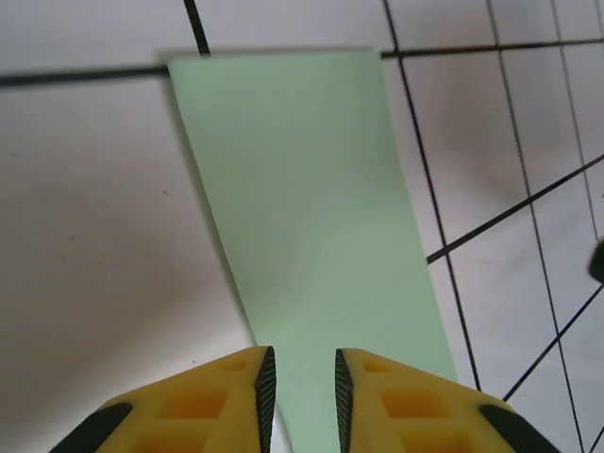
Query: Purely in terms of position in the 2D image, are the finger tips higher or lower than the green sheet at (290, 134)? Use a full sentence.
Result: The finger tips are lower in the 2D image.
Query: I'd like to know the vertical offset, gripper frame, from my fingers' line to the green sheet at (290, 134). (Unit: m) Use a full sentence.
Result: The up/down offset of the green sheet from the tool axis, in the end effector's frame, is 0.041 m up.
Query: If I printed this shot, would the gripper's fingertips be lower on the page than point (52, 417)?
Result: No.
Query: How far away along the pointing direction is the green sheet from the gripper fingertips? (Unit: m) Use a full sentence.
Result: To be level with the green sheet, the gripper must still advance 0.074 m.
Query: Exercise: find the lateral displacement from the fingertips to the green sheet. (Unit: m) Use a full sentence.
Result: Taken left-right from the claw, the green sheet is located 0.006 m left.
